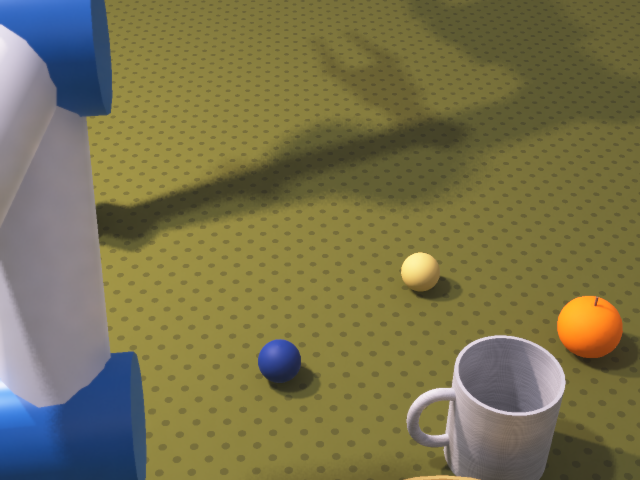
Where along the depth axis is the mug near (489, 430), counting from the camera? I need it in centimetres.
I'd estimate 72.1 cm.
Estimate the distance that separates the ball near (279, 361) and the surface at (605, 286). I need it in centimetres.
About 36.6 cm apart.
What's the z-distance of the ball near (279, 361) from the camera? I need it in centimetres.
It's roughly 83.4 cm from the lens.
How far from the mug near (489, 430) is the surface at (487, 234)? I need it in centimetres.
The distance is about 35.7 cm.
